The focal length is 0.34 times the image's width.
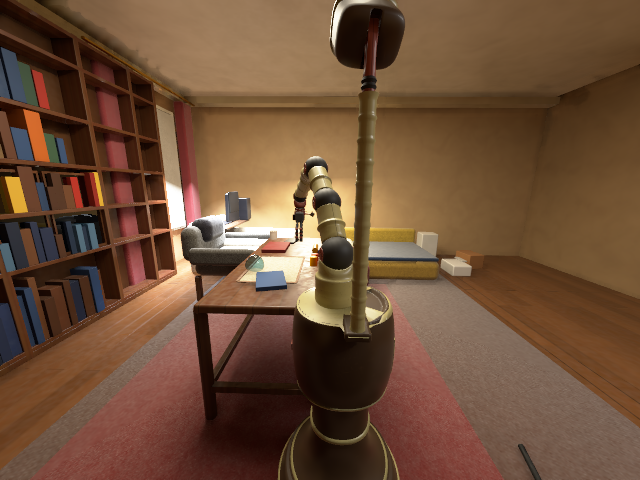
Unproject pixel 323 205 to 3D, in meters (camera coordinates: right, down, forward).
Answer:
(0.013, -0.132, 0.910)

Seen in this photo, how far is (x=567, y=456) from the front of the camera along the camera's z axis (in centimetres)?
125.4

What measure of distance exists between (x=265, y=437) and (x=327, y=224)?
1.281 metres

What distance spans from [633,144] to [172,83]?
672.8cm

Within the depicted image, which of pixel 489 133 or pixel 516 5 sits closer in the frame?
pixel 516 5

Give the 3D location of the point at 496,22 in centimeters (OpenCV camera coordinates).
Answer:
(175.5, -216.3, 237.1)

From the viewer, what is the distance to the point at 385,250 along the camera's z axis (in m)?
3.943

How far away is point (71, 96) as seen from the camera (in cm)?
229.0

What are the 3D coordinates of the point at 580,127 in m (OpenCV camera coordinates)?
(4.196, -1.812, 3.840)

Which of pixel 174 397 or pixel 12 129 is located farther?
pixel 12 129

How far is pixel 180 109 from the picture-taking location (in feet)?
13.517

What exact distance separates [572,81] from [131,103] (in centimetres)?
621.8

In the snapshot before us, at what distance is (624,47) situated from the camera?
2.763 meters

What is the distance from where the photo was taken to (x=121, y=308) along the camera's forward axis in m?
2.715

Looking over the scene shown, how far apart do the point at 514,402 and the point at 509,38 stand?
354.1 centimetres

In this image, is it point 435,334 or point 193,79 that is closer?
point 435,334

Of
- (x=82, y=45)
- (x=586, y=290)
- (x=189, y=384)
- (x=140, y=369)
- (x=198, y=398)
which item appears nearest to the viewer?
(x=198, y=398)

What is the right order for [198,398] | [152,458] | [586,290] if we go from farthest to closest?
[586,290]
[198,398]
[152,458]

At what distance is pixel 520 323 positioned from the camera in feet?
8.202

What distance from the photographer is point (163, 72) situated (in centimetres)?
350.0

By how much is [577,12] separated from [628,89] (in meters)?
2.050

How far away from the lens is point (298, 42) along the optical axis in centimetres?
273.5

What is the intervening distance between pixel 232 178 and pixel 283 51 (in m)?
2.563
